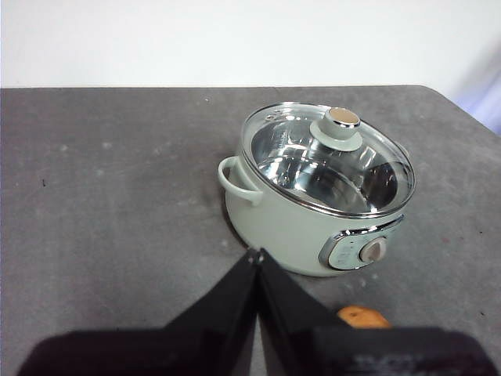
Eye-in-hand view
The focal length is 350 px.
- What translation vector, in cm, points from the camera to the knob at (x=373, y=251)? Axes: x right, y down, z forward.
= 14.0, 7.5, 42.8
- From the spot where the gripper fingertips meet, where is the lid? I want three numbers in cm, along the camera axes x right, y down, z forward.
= 6.4, -7.2, 43.3
